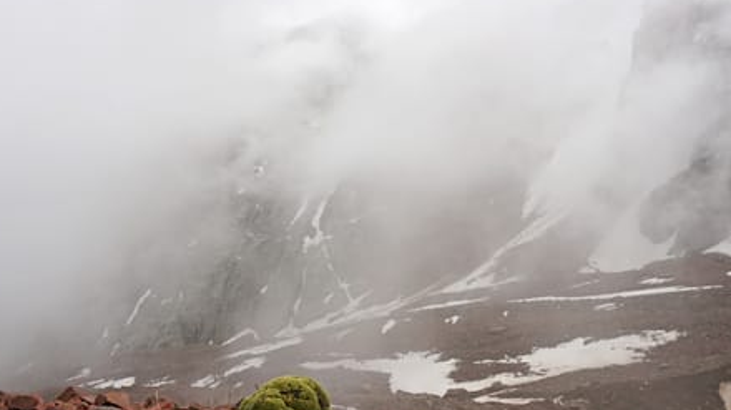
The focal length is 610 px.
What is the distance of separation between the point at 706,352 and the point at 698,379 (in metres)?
10.9

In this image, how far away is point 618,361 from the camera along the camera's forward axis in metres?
65.5

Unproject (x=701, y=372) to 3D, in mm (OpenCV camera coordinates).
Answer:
(27659, 13823, 50539)

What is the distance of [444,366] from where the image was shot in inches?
3123

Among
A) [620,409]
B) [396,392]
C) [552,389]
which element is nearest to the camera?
[620,409]

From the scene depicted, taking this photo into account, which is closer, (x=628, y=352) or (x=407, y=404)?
(x=407, y=404)

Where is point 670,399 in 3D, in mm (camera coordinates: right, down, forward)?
(23728, 15156, 47783)

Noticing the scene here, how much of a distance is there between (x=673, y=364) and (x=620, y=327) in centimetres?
2099

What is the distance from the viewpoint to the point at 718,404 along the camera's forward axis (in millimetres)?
46254

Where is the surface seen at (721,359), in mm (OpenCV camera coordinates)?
(30787, 13376, 53145)

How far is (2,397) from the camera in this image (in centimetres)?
1247

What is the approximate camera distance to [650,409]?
46971mm

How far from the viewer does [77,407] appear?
1229cm

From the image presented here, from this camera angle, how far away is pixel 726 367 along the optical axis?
166ft

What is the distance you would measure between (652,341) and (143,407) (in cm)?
6842

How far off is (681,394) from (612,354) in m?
20.1

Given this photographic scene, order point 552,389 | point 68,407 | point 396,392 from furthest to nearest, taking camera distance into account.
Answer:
point 396,392 > point 552,389 > point 68,407

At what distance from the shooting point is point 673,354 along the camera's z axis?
61994 millimetres

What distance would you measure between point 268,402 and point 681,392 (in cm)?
4766

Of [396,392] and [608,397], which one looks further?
[396,392]

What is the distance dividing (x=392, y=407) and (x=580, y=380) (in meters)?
19.5

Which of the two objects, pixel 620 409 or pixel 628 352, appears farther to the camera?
pixel 628 352

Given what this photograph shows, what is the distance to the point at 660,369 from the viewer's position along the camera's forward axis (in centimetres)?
5567
